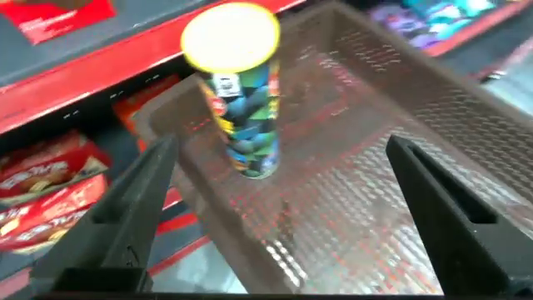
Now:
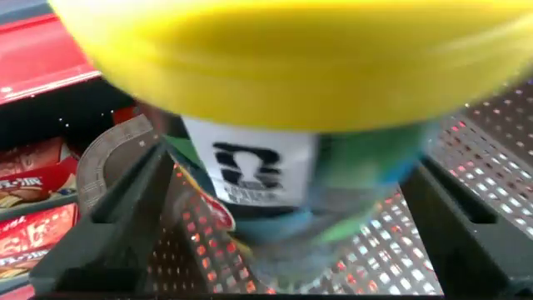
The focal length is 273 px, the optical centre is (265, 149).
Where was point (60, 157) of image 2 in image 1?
[79, 144]
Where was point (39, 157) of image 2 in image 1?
[63, 145]
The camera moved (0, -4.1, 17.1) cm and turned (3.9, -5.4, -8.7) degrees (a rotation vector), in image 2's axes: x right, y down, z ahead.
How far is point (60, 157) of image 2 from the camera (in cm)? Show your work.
Same point in image 1: (79, 144)
Lens distortion: small
Corrected for the turn = (79, 144) rotated by (-3.9, 5.4, 8.7) degrees = (116, 138)
Parallax in x = 116 - 60 = 56 px
Pixels from centre = 116 - 265 = -149 px
Depth = (focal length * move right - pixels from centre * move ahead) / parallax = (273 * 0 - (-149) * 17.1) / 56 = (0 - (-2547.9)) / 56 = 2547.9 / 56 = 45.5 cm
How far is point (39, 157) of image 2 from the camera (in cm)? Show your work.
Same point in image 1: (63, 145)
Lens distortion: small
Corrected for the turn = (63, 145) rotated by (-3.9, 5.4, 8.7) degrees = (102, 136)
Parallax in x = 102 - 39 = 63 px
Pixels from centre = 102 - 265 = -163 px
Depth = (focal length * move right - pixels from centre * move ahead) / parallax = (273 * 0 - (-163) * 17.1) / 63 = (0 - (-2787.3)) / 63 = 2787.3 / 63 = 44.2 cm
